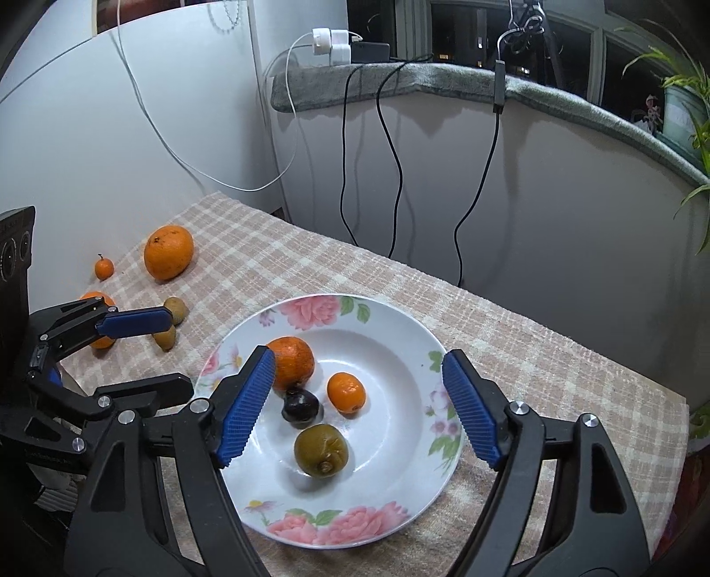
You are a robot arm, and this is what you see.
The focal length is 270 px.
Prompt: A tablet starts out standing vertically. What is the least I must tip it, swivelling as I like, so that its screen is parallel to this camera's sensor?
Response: Roughly 47°

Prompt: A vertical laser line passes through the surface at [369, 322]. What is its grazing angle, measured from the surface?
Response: Roughly 60°

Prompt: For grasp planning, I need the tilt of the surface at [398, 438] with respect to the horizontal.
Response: Roughly 28°

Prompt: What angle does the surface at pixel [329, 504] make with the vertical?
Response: Roughly 53°

